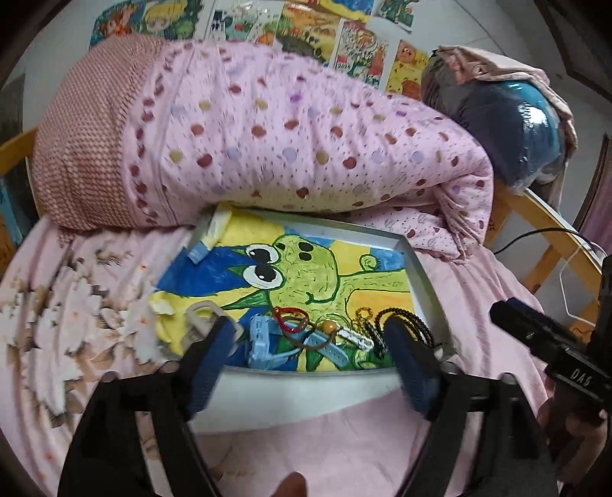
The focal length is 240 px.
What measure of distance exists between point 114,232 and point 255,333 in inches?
12.62

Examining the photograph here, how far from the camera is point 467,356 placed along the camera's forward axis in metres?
0.265

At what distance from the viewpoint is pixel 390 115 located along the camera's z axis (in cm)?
31.1

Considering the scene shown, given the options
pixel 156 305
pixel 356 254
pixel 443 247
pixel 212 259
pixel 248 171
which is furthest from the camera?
pixel 443 247

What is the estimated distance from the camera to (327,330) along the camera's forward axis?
25.1cm

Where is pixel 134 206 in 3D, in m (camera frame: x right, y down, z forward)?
(-0.242, -0.072, 0.258)

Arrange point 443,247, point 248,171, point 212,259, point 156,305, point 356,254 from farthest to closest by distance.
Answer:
point 443,247
point 356,254
point 212,259
point 248,171
point 156,305

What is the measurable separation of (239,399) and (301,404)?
0.199ft

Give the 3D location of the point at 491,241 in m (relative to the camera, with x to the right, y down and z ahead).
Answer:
(0.488, -0.044, 0.481)

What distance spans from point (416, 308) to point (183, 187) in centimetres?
37.4

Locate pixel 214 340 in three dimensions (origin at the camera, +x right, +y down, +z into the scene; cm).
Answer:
(-3.9, 3.4, 8.8)

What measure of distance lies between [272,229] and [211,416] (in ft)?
0.936

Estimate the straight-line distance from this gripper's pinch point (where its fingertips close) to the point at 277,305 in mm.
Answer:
160

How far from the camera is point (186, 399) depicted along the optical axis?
2.40 inches

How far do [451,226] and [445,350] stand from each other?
11.39 inches

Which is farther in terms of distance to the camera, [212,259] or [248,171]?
[212,259]

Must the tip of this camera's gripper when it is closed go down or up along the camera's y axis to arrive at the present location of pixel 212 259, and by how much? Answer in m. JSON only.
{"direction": "up", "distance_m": 0.032}

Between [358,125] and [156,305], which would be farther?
[358,125]

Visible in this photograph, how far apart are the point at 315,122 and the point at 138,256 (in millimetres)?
314

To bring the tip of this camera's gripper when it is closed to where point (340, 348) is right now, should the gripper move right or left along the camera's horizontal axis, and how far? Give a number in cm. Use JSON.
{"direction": "right", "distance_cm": 3.9}

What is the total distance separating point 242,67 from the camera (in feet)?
0.869

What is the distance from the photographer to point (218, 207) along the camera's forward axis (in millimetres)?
330

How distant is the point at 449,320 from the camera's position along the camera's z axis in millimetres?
314

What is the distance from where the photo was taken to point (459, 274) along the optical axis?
1.301 feet

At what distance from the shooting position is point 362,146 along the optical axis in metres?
0.287

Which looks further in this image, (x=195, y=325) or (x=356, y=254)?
(x=356, y=254)

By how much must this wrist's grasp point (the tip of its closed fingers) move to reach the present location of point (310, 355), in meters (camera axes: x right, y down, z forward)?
(0.004, 0.064, 0.094)
